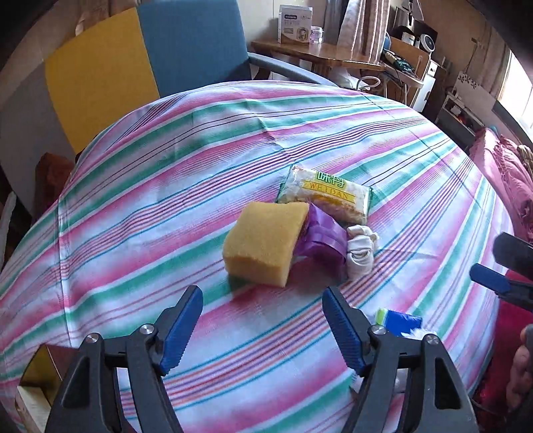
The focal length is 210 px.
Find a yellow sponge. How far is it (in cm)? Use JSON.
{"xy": [258, 248], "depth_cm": 15.4}
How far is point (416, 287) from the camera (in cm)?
17.2
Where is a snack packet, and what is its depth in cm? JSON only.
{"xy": [343, 199], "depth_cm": 20.1}
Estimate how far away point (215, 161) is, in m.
0.25
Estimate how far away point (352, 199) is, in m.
0.20
